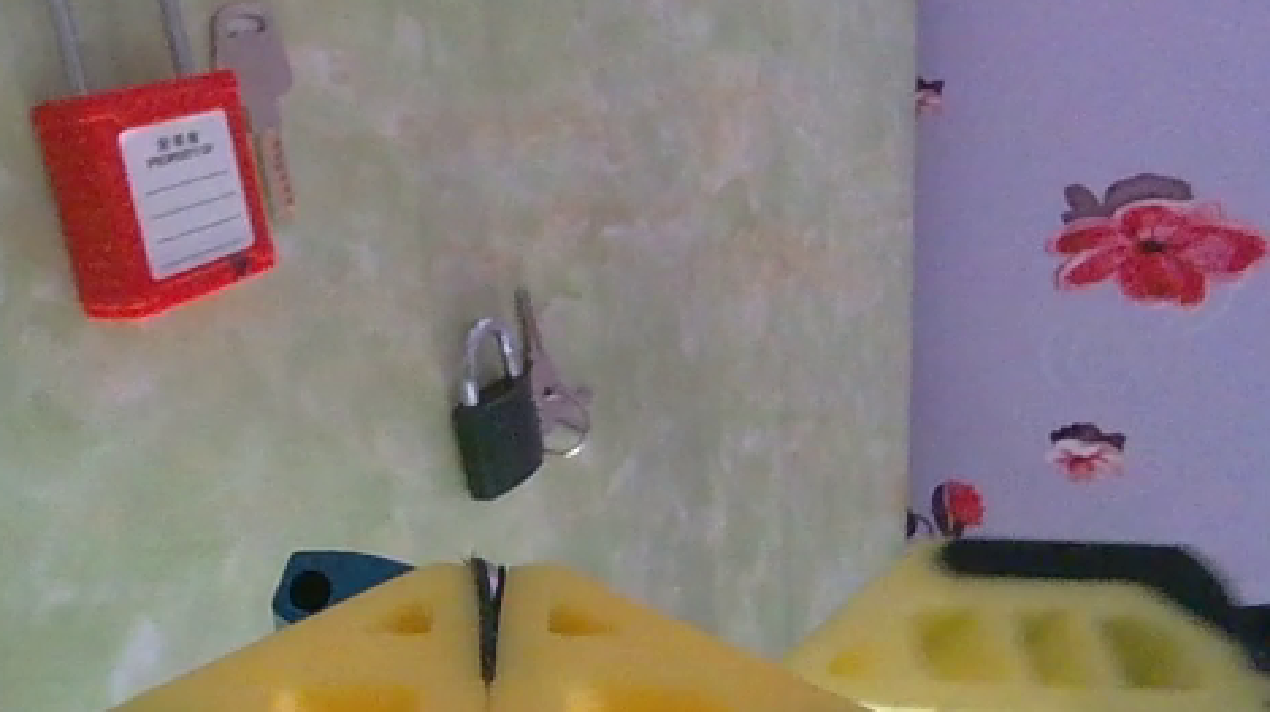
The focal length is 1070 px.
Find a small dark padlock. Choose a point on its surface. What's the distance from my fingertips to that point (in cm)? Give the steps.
Where the fingertips would meet: at (491, 562), depth ≈ 9.5 cm
Small dark padlock: at (499, 439), depth ≈ 31.6 cm
Ahead = object depth - fingertip depth = 31.6 - 9.5 = 22.1 cm
Right of the fingertips ≈ 0.5 cm
Down from the fingertips ≈ 3.3 cm
Distance = √(ahead² + right² + down²) = √(22.1² + 0.5² + 3.3²) = 22.4 cm
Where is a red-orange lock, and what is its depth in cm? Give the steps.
Position in the image: (150, 163)
Opposite edges: (32, 122), (229, 70)
Size in the image = √((229 - 32)² + (122 - 70)²) = 204 px
Actual size ≈ 4.1 cm
Depth = focal length × actual size / size in the image = 1070 × 4.1 / 204 = 21.5 cm
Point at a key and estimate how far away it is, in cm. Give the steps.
Position in the image: (242, 28)
Opposite edges: (232, 7), (294, 192)
Size in the image = √((294 - 232)² + (192 - 7)²) = 195 px
Actual size ≈ 4.7 cm
Depth = focal length × actual size / size in the image = 1070 × 4.7 / 195 = 25.8 cm
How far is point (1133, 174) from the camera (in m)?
0.692
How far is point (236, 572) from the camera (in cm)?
24.9
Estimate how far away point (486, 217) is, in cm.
33.3
